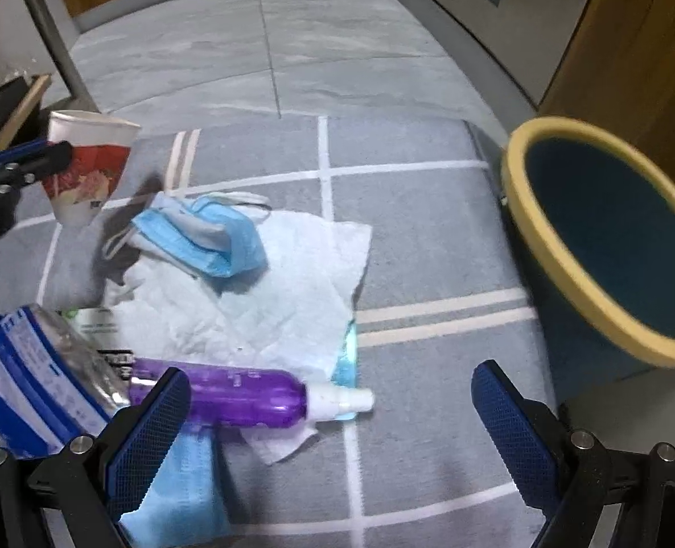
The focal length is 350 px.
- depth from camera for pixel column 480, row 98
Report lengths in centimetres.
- 65.9 cm, roughly.
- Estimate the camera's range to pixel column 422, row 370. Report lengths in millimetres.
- Around 204 mm.
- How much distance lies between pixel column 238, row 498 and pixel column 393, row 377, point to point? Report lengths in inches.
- roughly 4.7 in
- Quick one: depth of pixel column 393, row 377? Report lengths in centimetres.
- I'd say 20.2 cm.
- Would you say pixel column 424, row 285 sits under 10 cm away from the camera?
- no
